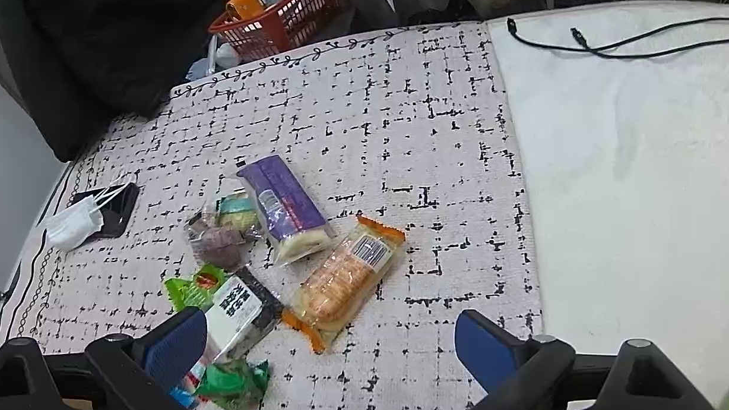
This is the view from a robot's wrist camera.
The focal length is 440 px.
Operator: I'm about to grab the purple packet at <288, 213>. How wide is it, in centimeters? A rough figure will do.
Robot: Around 5 centimeters
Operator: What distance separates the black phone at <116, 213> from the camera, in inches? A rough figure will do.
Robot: Around 21 inches
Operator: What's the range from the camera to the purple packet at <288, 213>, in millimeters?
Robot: Around 367 millimeters
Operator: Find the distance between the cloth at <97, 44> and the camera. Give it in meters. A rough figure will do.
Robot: Around 0.57 meters
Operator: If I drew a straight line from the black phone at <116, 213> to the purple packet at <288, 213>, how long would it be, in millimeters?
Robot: Around 290 millimeters
